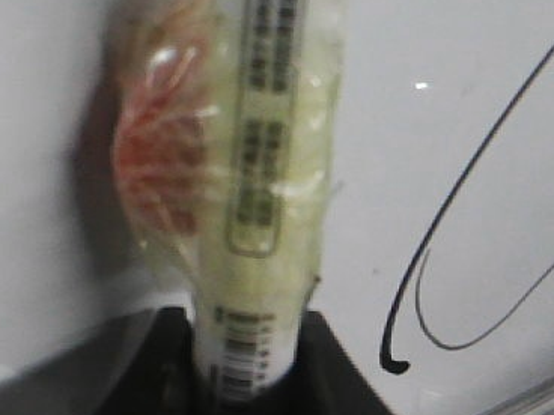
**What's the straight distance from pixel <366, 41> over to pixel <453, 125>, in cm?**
4 cm

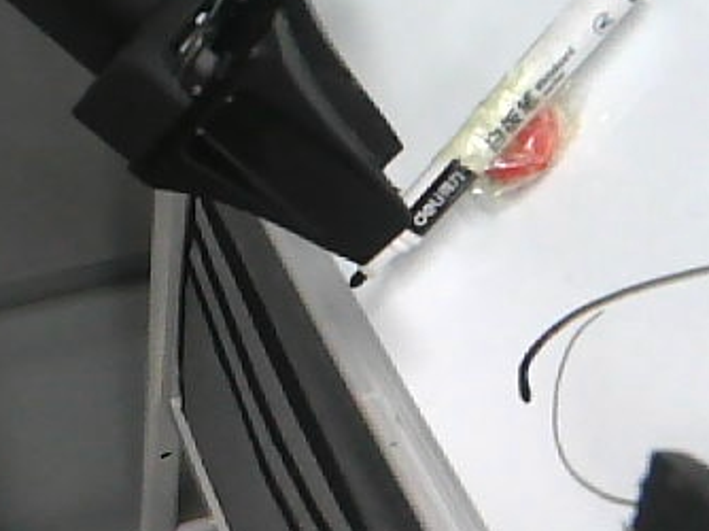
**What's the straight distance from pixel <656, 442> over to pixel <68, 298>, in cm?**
120 cm

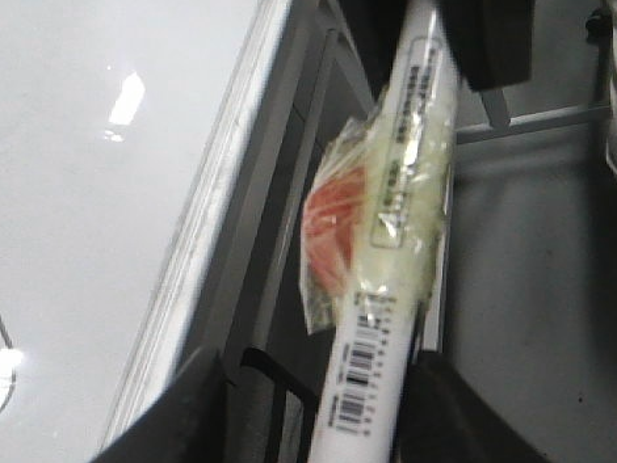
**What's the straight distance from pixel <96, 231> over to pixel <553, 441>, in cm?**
98 cm

